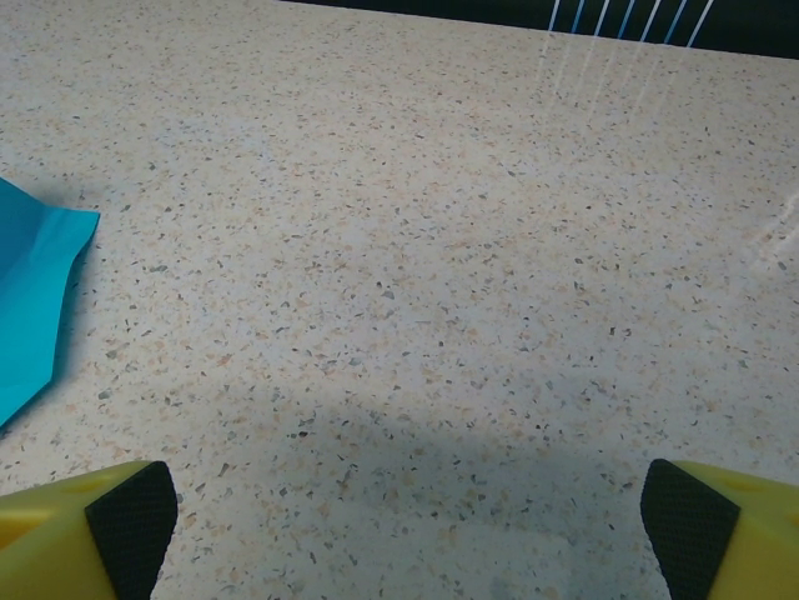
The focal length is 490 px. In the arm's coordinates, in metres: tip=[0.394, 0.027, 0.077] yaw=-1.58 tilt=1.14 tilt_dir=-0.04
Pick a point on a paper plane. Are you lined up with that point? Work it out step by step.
Paper plane: at (30, 294)
Where the gripper would land if lowered straight down: (395, 564)
Gap right in the picture ≈ -0.150 m
Gap up in the picture ≈ 0.096 m
Picture right, in the arm's axes = (cos(yaw), sin(yaw)) = (cos(-1.58), sin(-1.58)) = (-0.009, -1.000)
Picture up, in the arm's axes = (-sin(yaw), cos(yaw)) = (1.000, -0.009)
Move = gap right * picture right + gap up * picture up = -0.150 * (-0.009, -1.000) + 0.096 * (1.000, -0.009) = (0.097, 0.149) m
Target = tip + move = (0.394, 0.027) + (0.097, 0.149) = (0.491, 0.176) m
Length of the move = sqrt(0.097^2 + 0.149^2) = 0.178 m
Lined up (within 0.02 m)? 0.178 >= 0.02, so no
